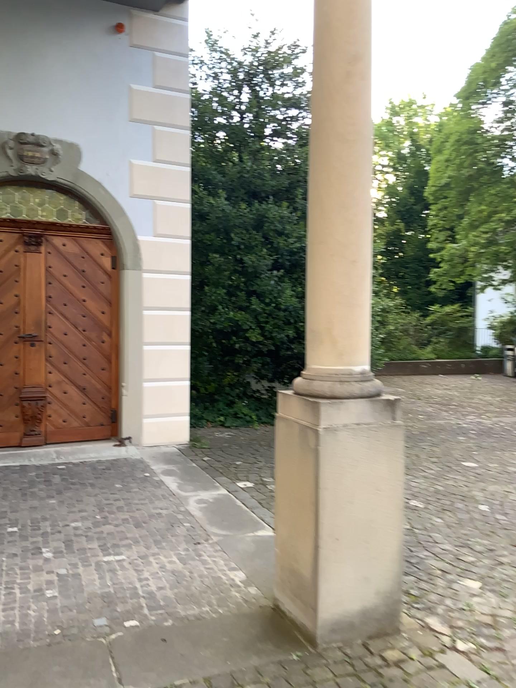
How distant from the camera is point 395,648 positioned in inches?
90.5

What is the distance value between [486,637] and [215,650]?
3.80ft

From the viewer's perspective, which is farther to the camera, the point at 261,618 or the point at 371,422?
the point at 261,618

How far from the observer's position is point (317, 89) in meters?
2.48

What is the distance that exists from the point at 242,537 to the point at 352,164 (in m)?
2.32

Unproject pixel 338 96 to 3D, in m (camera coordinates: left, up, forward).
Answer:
(-0.34, 1.00, 2.38)

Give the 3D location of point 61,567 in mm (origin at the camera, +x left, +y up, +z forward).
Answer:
(1022, -1208, 2994)

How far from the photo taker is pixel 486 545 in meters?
3.51

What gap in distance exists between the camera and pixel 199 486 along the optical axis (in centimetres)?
453

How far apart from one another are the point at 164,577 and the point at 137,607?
1.04ft

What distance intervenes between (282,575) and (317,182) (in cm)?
191

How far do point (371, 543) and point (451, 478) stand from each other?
2.84 meters

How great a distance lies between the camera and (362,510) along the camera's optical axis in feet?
7.41

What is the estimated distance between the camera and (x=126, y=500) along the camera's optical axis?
162 inches

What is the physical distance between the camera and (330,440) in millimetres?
2287

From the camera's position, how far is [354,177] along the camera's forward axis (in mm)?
2307

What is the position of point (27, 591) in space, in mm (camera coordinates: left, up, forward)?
(1095, -1213, 2721)

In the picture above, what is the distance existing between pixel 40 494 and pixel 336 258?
9.94ft

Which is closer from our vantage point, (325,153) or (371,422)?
(371,422)

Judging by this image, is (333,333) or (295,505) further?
(295,505)

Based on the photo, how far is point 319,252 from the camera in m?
2.37
